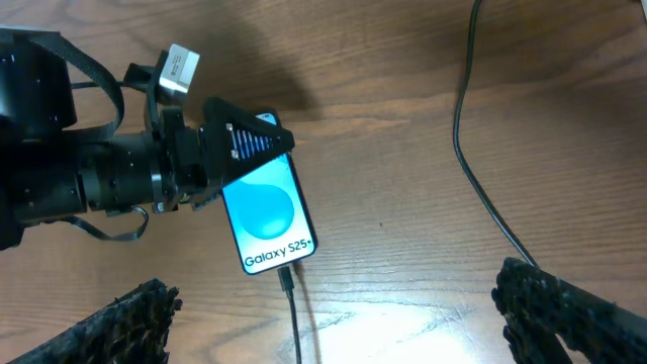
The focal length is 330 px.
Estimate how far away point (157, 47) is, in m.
0.409
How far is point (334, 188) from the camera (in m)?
0.336
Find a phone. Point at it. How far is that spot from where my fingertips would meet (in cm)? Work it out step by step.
Where the fingertips would meet: pixel (319, 301), depth ~ 9.5 cm
Phone: pixel (275, 238), depth ~ 33.3 cm
Forward = object depth - fingertip depth = 33.3 - 9.5 = 23.8 cm
Right of the fingertips ~ -4.5 cm
Down from the fingertips ~ 2.4 cm
Distance = sqrt(forward**2 + right**2 + down**2) = sqrt(23.8**2 + (-4.5)**2 + 2.4**2) = 24.3 cm
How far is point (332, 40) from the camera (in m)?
0.344
